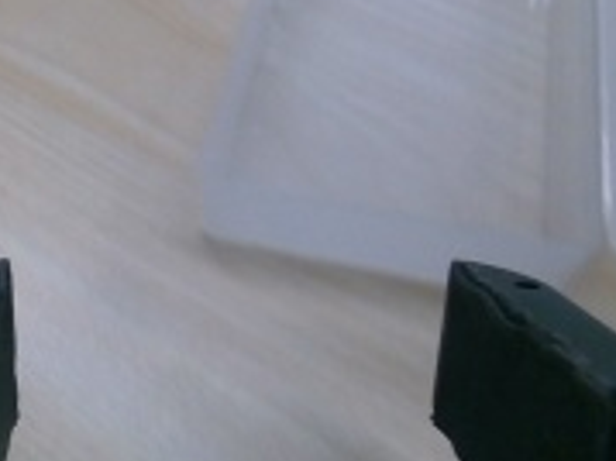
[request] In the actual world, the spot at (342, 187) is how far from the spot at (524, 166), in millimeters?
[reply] 40
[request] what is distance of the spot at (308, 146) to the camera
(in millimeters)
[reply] 172
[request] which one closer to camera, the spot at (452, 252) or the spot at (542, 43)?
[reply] spot at (452, 252)
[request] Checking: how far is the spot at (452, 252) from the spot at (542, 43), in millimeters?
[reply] 68
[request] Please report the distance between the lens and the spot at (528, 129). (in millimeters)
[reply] 180
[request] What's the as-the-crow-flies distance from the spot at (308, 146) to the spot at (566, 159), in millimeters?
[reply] 55
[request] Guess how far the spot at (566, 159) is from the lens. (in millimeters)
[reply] 176
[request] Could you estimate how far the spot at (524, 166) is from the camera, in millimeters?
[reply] 173
